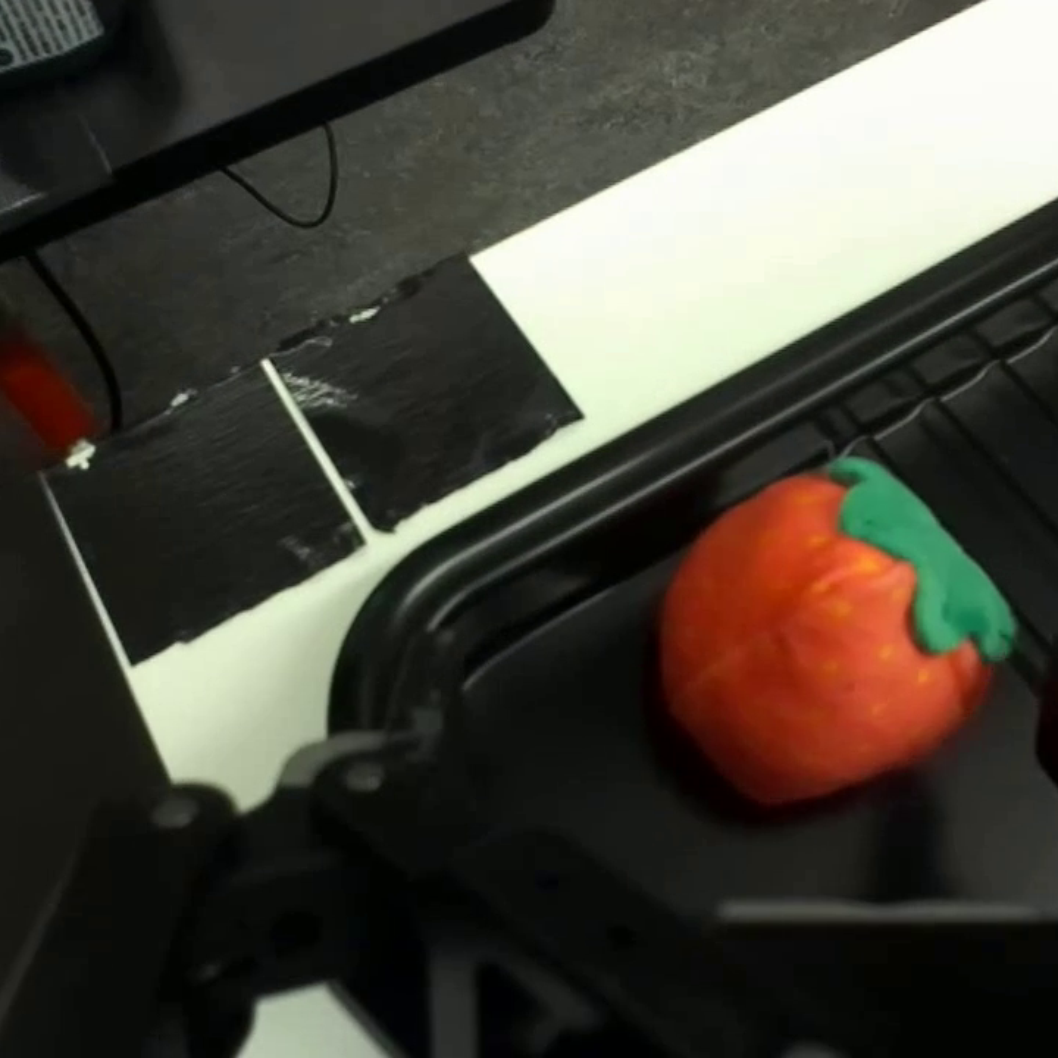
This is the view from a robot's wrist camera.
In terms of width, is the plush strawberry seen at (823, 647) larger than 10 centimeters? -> no
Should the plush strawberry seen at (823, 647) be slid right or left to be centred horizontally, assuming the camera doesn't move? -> left
